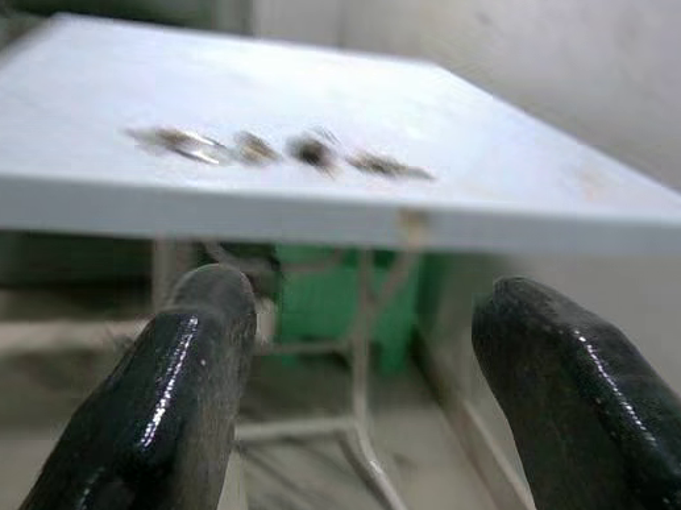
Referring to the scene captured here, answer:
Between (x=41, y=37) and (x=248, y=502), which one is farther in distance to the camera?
(x=248, y=502)

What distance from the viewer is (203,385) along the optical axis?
0.219 ft

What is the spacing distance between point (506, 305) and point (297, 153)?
15.84 inches

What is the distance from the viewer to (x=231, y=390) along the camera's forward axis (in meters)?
0.082

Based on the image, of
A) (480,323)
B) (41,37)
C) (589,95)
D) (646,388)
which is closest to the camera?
(646,388)

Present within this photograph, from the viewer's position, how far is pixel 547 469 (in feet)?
0.254

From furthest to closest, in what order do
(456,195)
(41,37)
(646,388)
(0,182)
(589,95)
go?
(589,95), (41,37), (456,195), (0,182), (646,388)

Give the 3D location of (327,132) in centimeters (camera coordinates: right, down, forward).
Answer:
(-1.3, -12.6, 54.8)

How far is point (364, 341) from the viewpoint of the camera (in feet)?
3.199

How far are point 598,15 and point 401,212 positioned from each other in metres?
0.702

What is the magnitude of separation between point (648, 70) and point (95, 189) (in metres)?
0.828

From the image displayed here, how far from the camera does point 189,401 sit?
0.207ft

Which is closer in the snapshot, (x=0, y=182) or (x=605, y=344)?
(x=605, y=344)

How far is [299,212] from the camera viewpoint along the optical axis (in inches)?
15.98

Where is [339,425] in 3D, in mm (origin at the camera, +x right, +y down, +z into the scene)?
(-2, 322, 1020)

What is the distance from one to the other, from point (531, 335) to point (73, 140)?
419mm

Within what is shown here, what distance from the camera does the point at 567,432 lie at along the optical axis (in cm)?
7.2

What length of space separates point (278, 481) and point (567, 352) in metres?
1.027

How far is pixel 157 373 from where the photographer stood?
0.064 meters

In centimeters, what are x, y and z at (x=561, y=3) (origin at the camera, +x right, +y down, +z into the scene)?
(39.6, -45.1, 95.8)

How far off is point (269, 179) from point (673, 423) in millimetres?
373

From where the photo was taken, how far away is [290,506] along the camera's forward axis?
96.4 cm

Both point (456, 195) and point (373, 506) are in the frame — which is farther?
point (373, 506)
